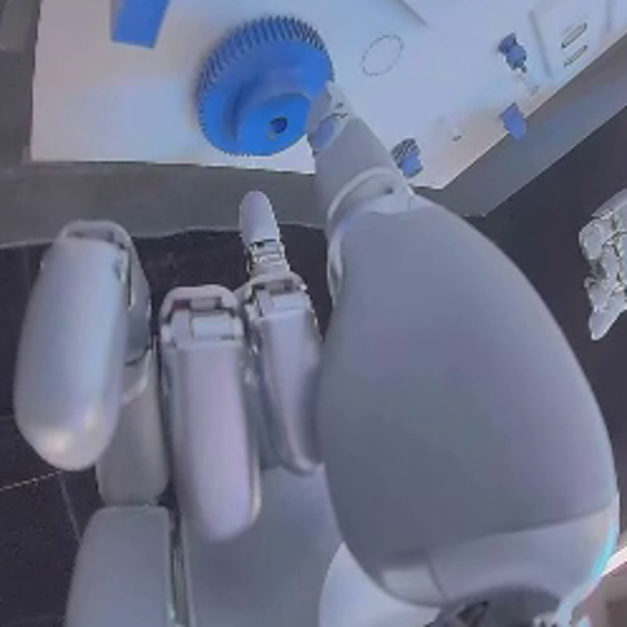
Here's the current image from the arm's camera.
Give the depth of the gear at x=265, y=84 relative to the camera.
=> 0.113 m
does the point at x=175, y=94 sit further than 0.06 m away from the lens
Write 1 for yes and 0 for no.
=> 1
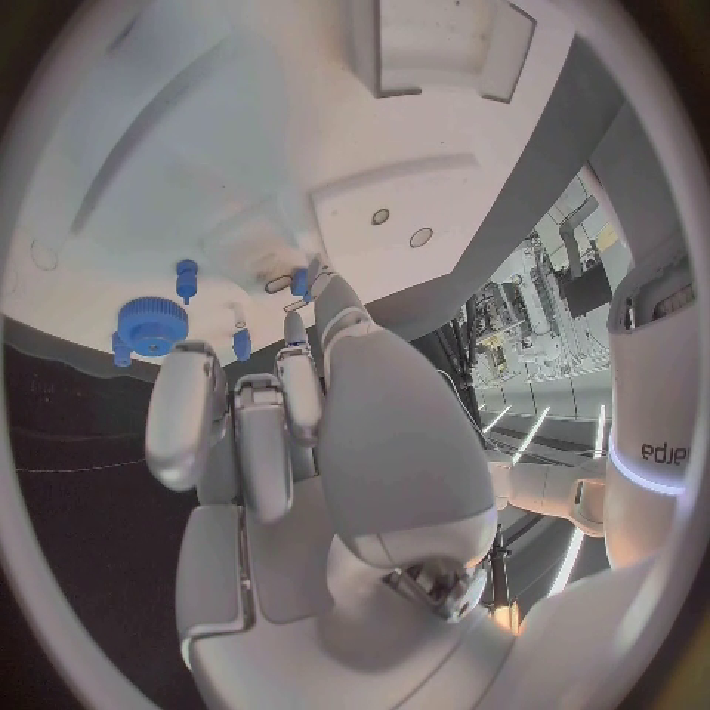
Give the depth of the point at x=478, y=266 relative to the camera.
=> 0.266 m
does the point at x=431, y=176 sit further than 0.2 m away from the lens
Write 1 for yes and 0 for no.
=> 0
